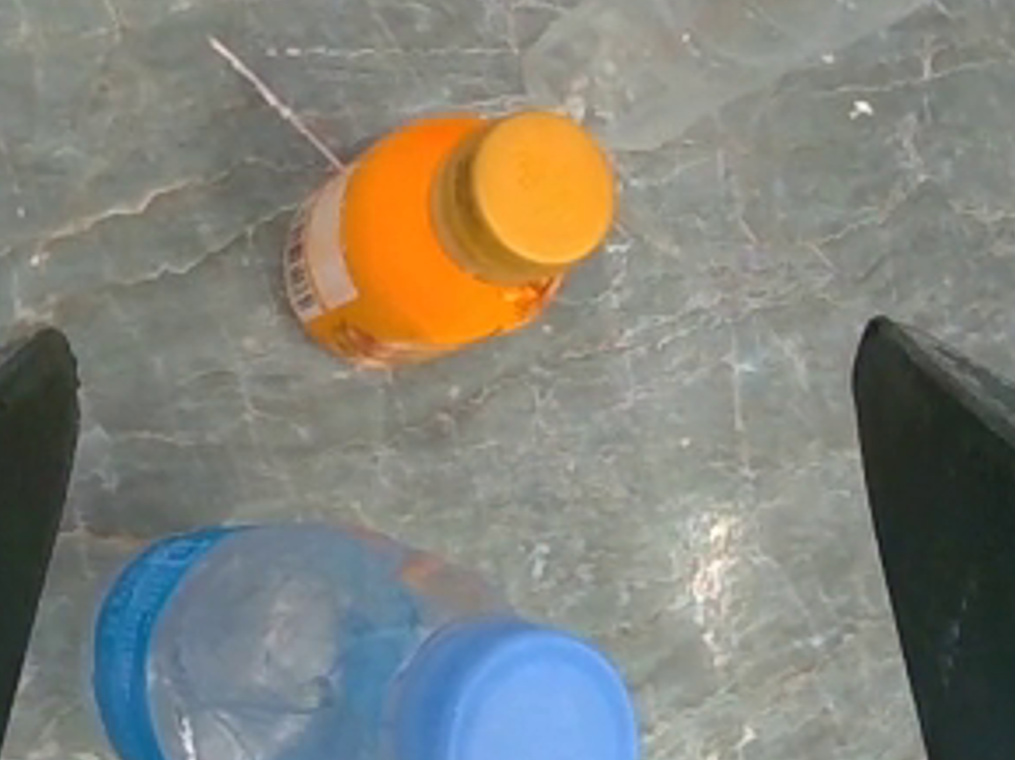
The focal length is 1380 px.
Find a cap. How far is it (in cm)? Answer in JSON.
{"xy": [509, 716], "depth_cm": 19.0}
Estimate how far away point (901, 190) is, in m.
0.529
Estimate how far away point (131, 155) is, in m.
0.408
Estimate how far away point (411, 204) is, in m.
0.346
